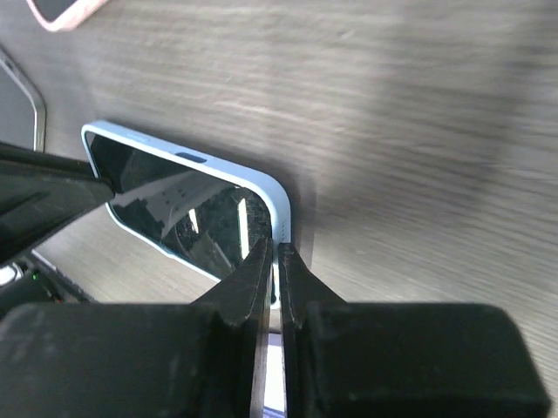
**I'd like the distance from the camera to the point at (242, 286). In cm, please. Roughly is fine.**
9

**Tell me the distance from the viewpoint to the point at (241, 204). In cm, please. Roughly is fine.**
15

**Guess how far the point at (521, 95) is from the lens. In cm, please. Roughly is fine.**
9

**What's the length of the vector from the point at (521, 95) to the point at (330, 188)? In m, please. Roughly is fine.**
0.07

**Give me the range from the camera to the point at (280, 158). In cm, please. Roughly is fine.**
14

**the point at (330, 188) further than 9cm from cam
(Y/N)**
Y.

